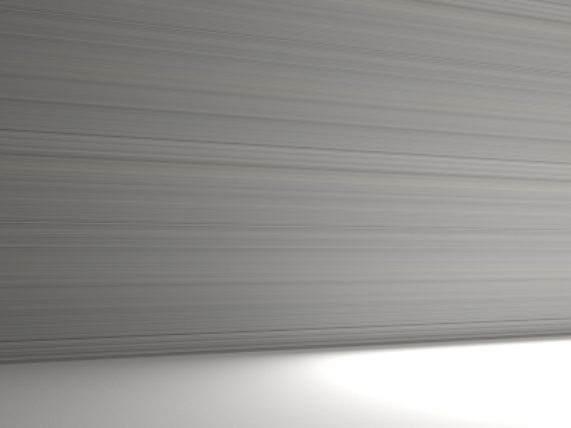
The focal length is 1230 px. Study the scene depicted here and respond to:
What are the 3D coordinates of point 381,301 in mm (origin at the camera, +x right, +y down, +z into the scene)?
(484, 434, 6146)

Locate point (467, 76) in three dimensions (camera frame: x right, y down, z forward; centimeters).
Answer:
(94, -71, 626)

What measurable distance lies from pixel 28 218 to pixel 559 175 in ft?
9.63

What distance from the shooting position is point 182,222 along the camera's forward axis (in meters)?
5.57

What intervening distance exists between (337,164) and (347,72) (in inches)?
17.5

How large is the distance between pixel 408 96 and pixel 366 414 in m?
1.96

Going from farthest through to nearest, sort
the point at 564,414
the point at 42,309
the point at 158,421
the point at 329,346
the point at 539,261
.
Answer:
the point at 539,261, the point at 329,346, the point at 42,309, the point at 564,414, the point at 158,421

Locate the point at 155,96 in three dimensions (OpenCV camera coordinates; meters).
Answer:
(-0.56, -0.52, 5.44)

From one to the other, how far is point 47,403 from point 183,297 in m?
1.11

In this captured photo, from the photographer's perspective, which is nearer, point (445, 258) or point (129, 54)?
point (129, 54)

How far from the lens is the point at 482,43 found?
6293 millimetres

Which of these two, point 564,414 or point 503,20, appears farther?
point 503,20

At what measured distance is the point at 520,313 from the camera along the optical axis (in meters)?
6.61

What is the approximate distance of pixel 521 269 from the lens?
21.6 ft

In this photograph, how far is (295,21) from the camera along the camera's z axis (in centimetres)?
574

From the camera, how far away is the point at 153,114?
5.44 metres

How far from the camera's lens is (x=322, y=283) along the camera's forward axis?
596cm

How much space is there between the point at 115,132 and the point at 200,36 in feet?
1.89

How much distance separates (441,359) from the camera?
588 cm

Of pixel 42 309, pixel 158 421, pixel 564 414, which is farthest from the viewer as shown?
pixel 42 309

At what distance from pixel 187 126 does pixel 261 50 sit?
0.50 m

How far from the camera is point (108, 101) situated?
210 inches

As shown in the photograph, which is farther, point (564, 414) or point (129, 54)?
point (129, 54)
